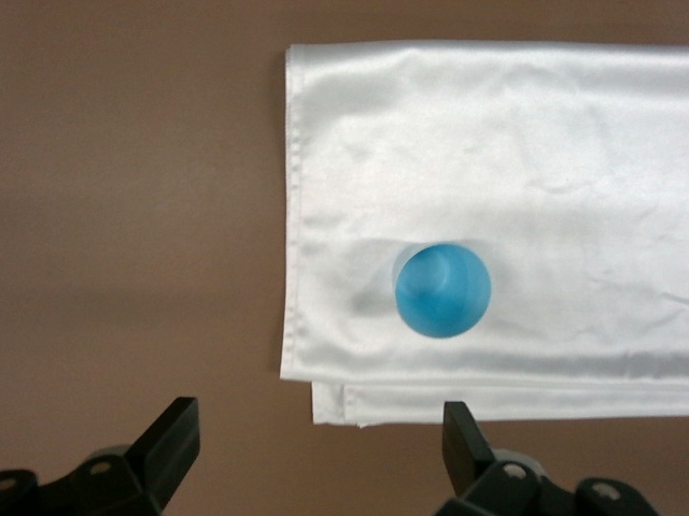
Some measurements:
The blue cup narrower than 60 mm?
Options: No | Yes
No
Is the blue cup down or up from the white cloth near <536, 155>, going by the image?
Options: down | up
down
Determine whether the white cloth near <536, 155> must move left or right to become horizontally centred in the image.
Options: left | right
left
